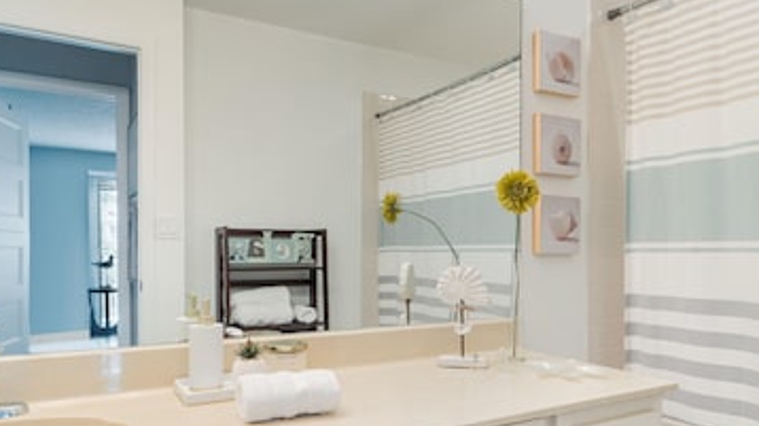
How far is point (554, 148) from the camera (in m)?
1.846
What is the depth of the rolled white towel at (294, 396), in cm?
104.3
